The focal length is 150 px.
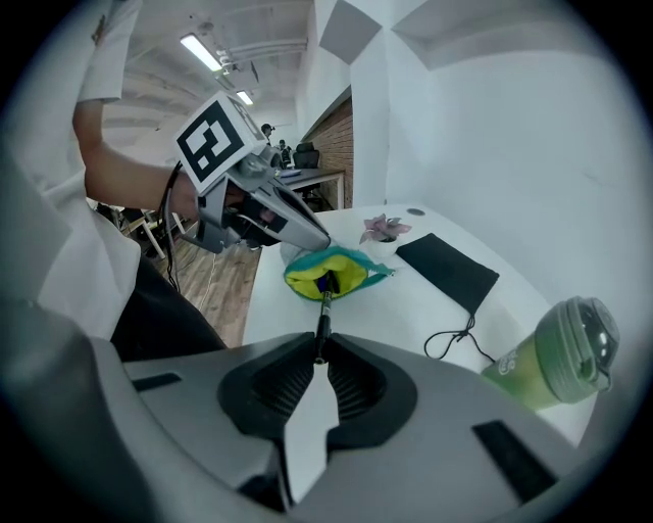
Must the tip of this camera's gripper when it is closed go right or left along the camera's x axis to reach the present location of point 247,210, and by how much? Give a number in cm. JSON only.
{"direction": "left", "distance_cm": 7.0}

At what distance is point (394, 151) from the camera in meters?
0.50

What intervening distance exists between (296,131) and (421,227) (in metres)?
5.22

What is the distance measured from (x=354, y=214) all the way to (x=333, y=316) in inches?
15.09

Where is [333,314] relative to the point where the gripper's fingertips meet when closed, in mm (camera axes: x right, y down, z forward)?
(17, 31, 112)

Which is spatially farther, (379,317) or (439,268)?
(439,268)

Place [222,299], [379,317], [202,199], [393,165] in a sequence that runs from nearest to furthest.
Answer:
[202,199]
[379,317]
[393,165]
[222,299]

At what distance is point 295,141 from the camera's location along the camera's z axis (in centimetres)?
404.2

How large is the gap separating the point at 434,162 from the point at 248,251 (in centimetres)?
189.6

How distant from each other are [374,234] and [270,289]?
0.693 feet

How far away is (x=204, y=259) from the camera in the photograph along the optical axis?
167.8cm

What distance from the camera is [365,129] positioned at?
0.62 m

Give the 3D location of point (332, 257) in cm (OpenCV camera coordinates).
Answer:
(0.7, 0.1, 18.8)

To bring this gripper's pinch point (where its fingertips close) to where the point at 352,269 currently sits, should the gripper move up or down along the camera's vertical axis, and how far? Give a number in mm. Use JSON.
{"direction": "up", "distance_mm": 37}

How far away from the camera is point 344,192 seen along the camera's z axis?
179.5 centimetres

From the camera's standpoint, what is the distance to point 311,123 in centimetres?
213.7

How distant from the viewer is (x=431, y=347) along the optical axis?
0.16 m

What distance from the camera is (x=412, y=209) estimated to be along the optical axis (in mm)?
518

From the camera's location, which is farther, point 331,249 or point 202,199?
point 331,249

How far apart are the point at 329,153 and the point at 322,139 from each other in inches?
17.61

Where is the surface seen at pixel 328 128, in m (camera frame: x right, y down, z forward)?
(0.029, -1.853, 1.835)

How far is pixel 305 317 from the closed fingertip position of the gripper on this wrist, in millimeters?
116

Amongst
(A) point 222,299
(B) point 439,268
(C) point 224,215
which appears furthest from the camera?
(A) point 222,299

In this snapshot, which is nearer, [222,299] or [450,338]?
[450,338]

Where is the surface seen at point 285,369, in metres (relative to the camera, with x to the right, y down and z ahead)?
(-0.021, 0.057, 0.066)

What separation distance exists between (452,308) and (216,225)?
1.099ft

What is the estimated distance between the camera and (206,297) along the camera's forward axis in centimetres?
119.6
